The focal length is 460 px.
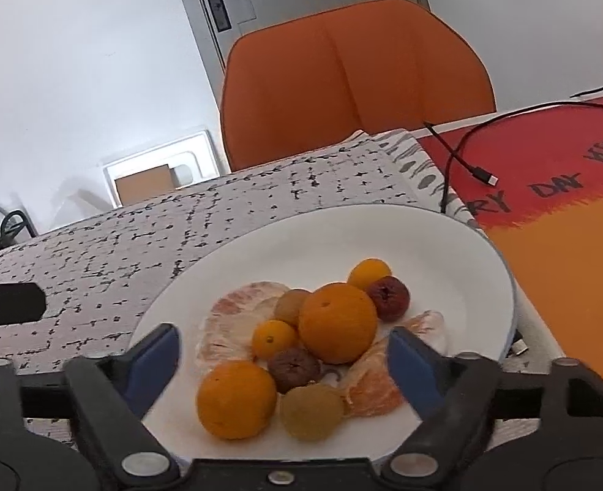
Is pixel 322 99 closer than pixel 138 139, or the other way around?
pixel 322 99

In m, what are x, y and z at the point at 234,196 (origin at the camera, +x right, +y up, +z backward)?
(-0.072, 0.052, -0.483)

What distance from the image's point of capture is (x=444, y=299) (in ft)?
0.791

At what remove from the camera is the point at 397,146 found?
0.472 m

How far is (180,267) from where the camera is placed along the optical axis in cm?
38.1

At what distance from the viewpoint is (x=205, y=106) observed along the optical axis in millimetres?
1684

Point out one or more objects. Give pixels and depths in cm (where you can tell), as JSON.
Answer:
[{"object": "white plate", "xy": [464, 242], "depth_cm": 24.7}, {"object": "orange chair", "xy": [354, 76], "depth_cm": 78.3}, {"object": "loose cable", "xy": [458, 156]}]

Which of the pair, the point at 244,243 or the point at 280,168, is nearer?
the point at 244,243

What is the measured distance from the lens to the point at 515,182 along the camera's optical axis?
36.8cm

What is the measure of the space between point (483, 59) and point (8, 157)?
6.311 ft

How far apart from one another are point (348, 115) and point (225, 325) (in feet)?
2.007

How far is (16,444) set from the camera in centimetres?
5.4

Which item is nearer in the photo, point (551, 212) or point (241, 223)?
point (551, 212)

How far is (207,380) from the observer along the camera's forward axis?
0.205 metres

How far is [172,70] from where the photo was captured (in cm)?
160.6

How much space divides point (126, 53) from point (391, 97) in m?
1.228

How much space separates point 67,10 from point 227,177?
4.811ft

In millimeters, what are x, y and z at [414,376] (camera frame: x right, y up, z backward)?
(29, -33, -111)
